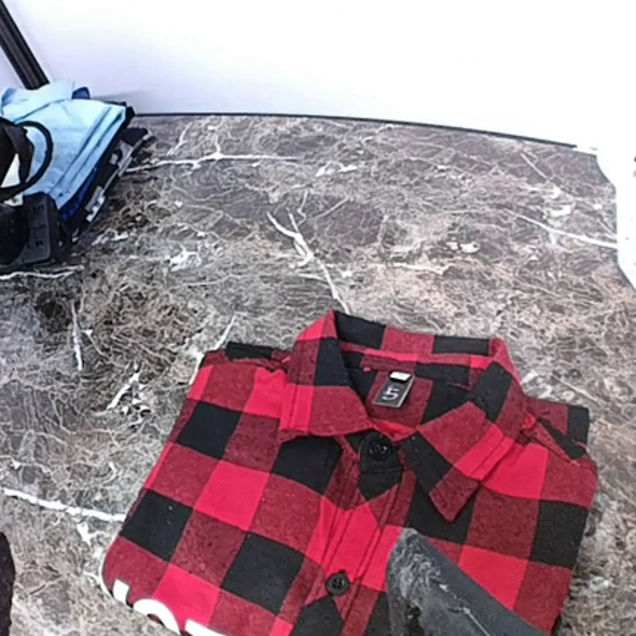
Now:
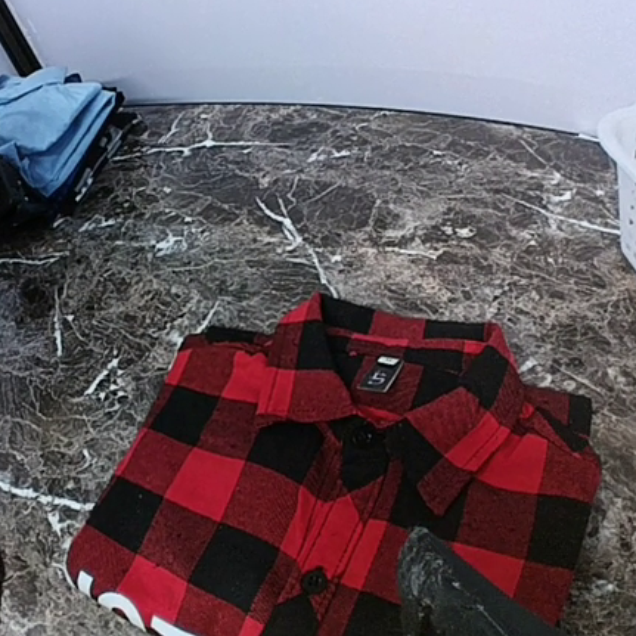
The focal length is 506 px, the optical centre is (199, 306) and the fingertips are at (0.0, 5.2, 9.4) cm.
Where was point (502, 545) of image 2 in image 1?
[507, 546]
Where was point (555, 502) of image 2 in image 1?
[555, 507]
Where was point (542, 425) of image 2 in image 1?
[543, 435]
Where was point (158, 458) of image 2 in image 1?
[186, 471]
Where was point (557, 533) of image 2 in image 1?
[557, 535]
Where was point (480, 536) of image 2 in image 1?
[487, 539]
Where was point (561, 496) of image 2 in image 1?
[561, 501]
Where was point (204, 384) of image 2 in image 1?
[226, 399]
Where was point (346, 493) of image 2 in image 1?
[364, 502]
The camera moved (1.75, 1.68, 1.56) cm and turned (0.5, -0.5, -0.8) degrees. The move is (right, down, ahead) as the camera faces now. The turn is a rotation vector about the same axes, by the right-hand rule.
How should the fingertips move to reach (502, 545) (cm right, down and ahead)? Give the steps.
In image 1: (507, 546)
Lens distortion: too large to triangulate
Depth by eye ~ 19.8 cm
Right of the camera ~ 14.9 cm
Down from the camera ~ 11.7 cm
Offset = (right, down, depth) - fingertips = (14.9, 11.7, 19.8) - (0.0, 5.2, 9.4) = (14.9, 6.5, 10.4) cm
Between the fingers? no
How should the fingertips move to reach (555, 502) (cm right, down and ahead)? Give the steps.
In image 1: (555, 507)
Lens distortion: too large to triangulate
Depth by eye ~ 19.9 cm
Right of the camera ~ 18.0 cm
Down from the camera ~ 9.9 cm
Offset = (right, down, depth) - fingertips = (18.0, 9.9, 19.9) - (0.0, 5.2, 9.4) = (18.0, 4.7, 10.5) cm
Between the fingers? no
